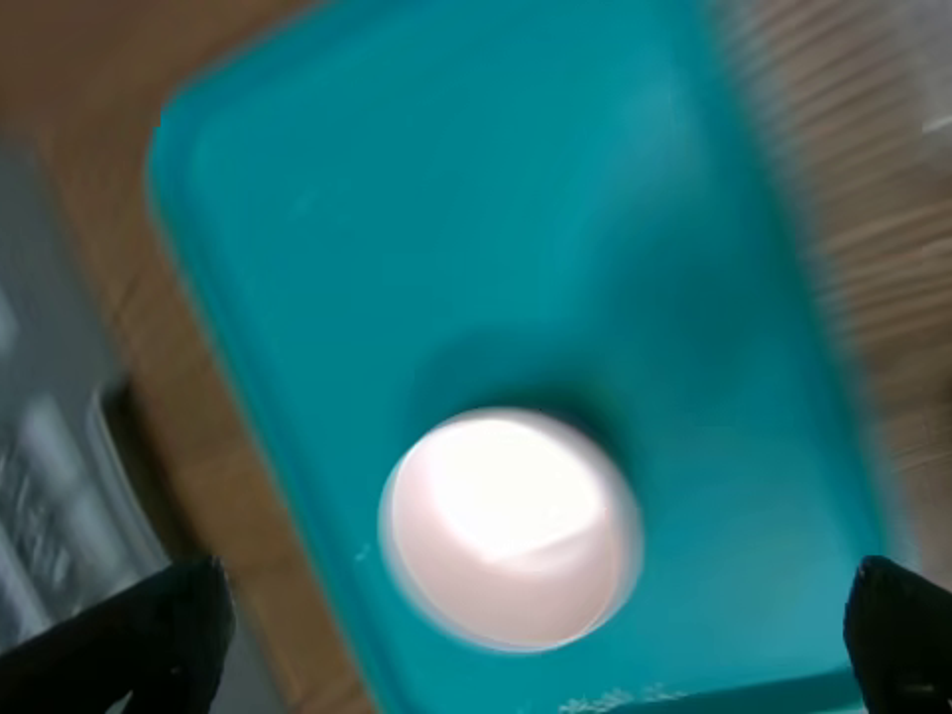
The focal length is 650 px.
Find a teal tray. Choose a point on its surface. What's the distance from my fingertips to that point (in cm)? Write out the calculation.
Where the fingertips would meet: pixel (534, 590), depth ≈ 9.5 cm
Teal tray: pixel (469, 197), depth ≈ 32.6 cm
Ahead = object depth - fingertip depth = 32.6 - 9.5 = 23.1 cm
Right of the fingertips ≈ -3.4 cm
Down from the fingertips ≈ -11.4 cm
Total distance = √(ahead² + right² + down²) = √(23.1² + (-3.4)² + (-11.4)²) = 26.0 cm
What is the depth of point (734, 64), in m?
0.28
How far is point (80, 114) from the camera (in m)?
0.38
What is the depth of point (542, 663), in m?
0.37
